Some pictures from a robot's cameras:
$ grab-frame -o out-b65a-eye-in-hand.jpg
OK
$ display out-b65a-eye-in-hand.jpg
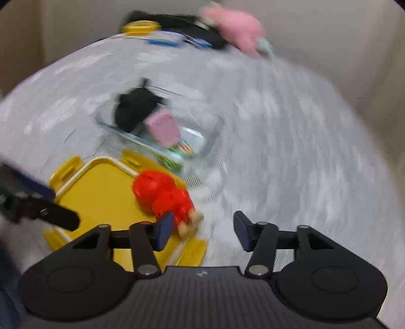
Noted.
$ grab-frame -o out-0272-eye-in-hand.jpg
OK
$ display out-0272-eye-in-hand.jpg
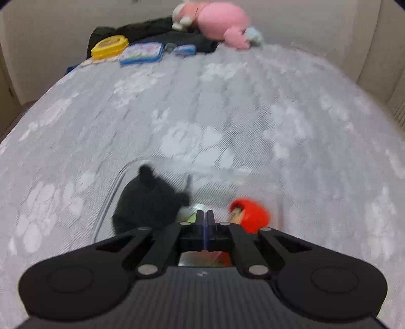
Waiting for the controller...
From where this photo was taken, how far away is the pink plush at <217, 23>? roughly 66.1 cm
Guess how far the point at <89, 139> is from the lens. roughly 31.2 cm
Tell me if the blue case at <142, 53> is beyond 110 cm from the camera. no
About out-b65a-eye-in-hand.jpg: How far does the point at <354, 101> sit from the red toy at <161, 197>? roughly 162.2 cm
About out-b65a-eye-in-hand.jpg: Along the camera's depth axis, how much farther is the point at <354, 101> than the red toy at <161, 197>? roughly 85.9 cm
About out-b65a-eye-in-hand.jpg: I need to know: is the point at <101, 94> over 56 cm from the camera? no
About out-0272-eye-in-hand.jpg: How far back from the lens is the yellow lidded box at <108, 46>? roughly 56.6 cm
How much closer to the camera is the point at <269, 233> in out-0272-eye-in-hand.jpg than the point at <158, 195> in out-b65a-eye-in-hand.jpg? 11.3 cm
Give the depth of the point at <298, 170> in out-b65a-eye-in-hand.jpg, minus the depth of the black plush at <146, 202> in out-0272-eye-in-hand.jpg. 17.7 cm
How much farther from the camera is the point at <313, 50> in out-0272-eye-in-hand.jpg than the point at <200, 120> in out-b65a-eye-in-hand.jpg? 52.3 cm
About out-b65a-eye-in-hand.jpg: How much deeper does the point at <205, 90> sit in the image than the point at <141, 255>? roughly 39.6 cm
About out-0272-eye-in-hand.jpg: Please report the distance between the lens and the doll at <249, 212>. roughly 19.1 cm
